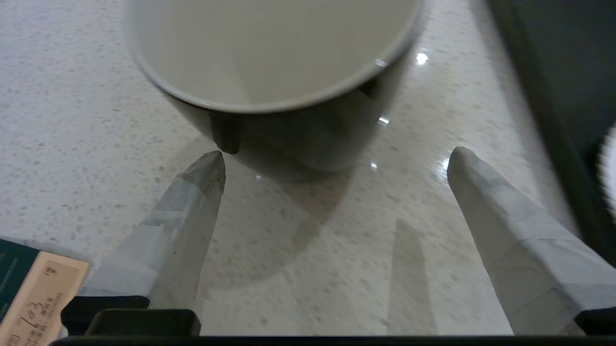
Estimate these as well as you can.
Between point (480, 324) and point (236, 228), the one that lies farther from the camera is point (236, 228).
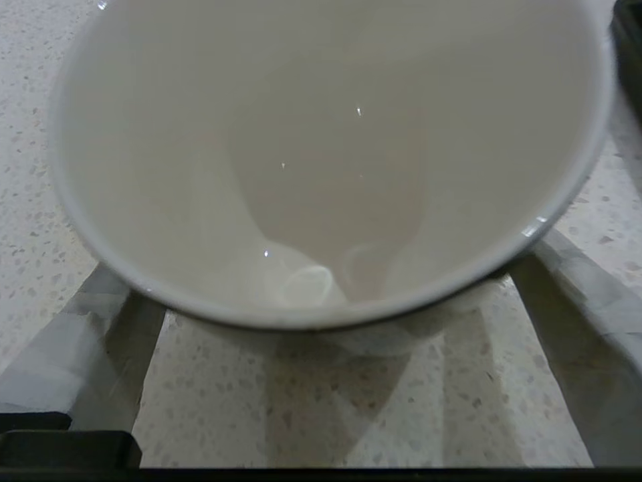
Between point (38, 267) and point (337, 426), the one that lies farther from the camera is point (38, 267).
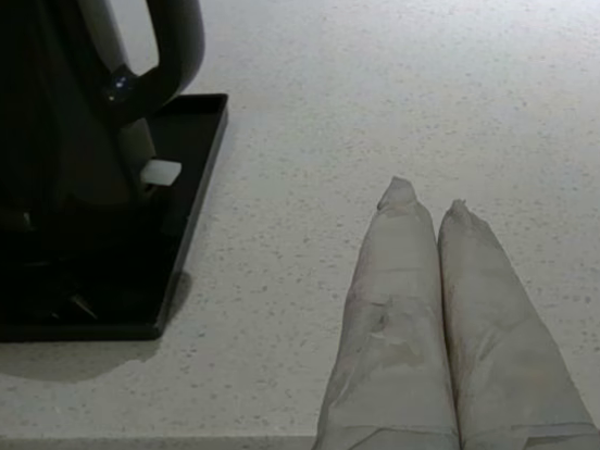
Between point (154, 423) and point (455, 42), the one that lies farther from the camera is point (455, 42).
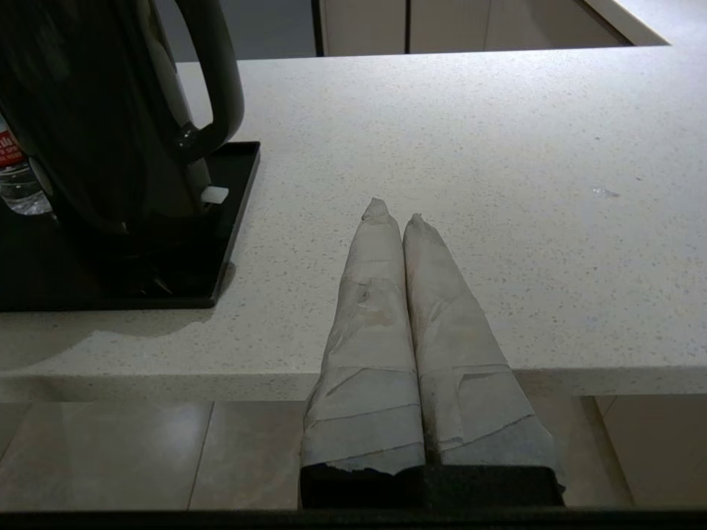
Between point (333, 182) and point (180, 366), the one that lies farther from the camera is point (333, 182).
